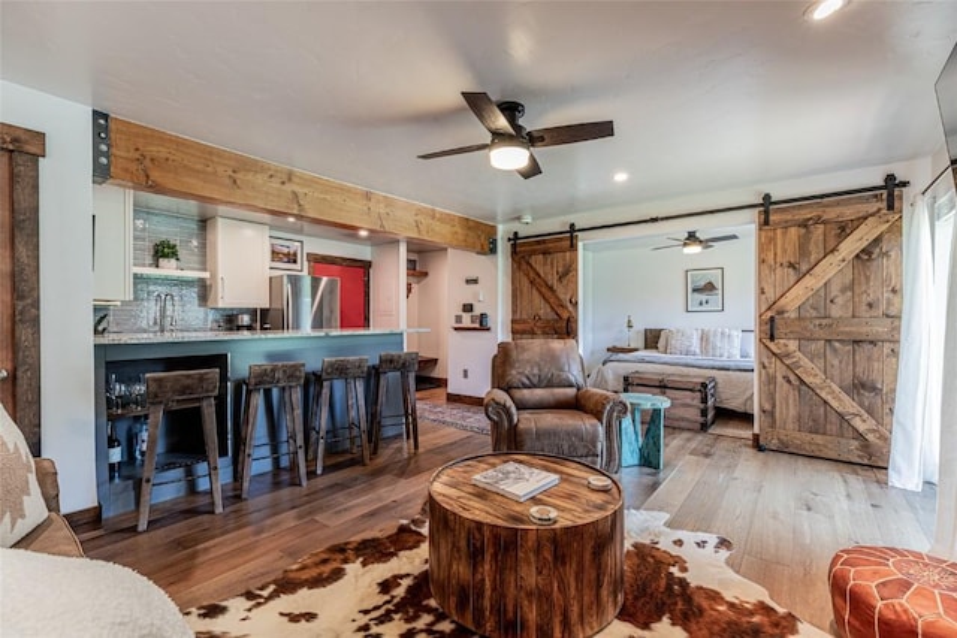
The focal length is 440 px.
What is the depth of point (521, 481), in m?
1.980
